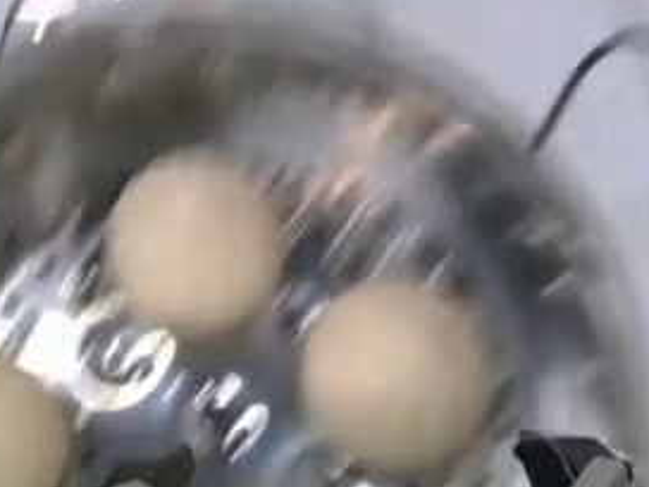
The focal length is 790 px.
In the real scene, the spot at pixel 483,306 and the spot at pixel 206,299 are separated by 11.0 cm, point to point.
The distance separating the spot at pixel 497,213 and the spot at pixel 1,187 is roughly 20.4 cm.
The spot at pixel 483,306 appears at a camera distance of 31.6 cm.
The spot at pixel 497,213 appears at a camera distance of 30.5 cm.
